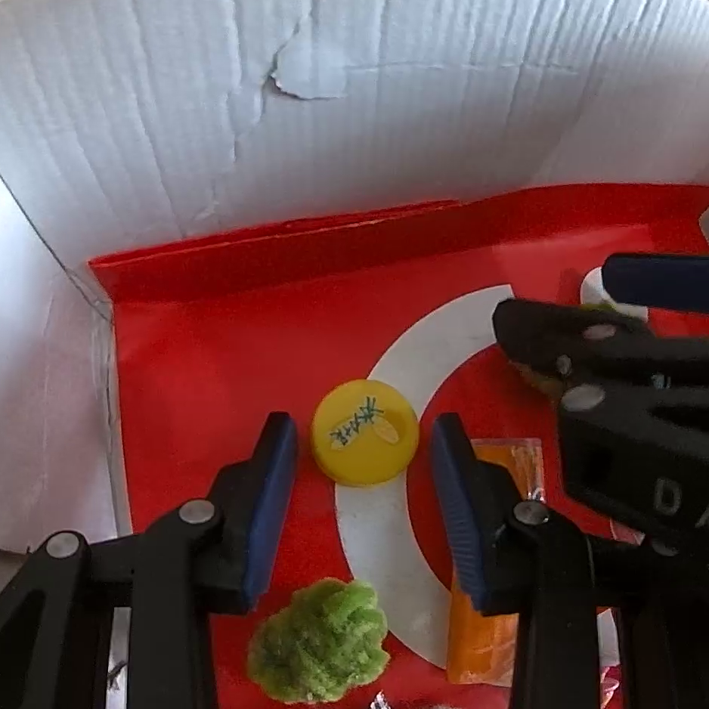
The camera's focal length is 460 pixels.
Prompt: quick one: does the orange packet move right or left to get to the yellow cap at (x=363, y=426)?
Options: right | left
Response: left

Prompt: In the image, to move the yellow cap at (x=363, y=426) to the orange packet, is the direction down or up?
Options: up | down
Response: down

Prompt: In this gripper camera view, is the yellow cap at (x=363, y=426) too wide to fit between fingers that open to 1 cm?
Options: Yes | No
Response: Yes

